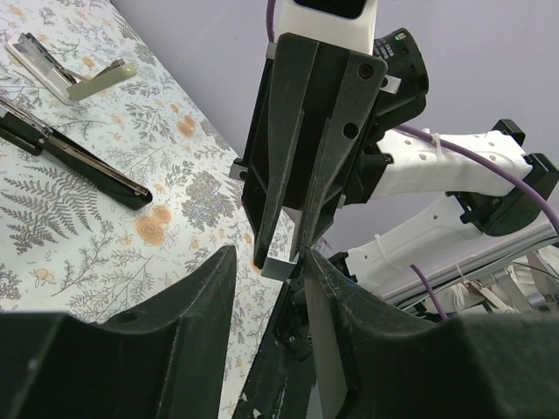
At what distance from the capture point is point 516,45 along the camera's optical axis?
62.5 centimetres

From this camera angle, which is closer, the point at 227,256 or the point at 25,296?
the point at 227,256

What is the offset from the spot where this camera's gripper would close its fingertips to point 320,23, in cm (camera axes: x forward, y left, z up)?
(4.3, -2.9, 12.5)

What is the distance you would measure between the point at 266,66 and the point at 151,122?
46.6 cm

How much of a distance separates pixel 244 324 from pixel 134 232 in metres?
0.212

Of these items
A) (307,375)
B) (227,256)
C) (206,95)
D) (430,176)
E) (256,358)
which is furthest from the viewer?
(206,95)

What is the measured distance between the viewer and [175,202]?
1.783 ft

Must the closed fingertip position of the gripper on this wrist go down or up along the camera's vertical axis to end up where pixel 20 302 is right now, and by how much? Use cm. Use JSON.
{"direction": "down", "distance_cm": 6.4}

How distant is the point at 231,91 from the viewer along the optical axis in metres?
0.789

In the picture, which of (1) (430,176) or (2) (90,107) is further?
(2) (90,107)

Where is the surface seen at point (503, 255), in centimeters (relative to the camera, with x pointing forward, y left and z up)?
(77.1, -52.5, -9.7)

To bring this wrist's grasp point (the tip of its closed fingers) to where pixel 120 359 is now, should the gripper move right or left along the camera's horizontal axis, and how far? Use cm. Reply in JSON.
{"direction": "left", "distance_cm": 1.7}

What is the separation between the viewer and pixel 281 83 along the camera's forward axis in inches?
7.16

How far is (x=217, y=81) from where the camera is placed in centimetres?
78.7

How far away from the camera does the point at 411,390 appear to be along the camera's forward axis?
4.0 cm

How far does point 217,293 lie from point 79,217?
0.374 meters

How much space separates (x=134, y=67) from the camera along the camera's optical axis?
1.473 ft

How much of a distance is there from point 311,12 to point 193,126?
22.02 inches

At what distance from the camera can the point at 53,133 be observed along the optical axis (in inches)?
15.79

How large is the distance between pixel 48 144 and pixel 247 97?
1.575 feet

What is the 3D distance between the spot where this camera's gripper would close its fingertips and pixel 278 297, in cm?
49.1

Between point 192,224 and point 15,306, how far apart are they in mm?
272

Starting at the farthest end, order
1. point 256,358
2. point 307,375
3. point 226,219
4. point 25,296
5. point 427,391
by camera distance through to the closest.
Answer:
point 226,219, point 307,375, point 256,358, point 25,296, point 427,391

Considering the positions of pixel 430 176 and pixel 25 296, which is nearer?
pixel 25 296

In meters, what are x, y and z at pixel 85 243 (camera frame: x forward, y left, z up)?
(0.388, 0.214, -0.036)

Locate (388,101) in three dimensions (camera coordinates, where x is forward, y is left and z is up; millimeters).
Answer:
(270, -92, 88)

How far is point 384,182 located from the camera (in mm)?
343
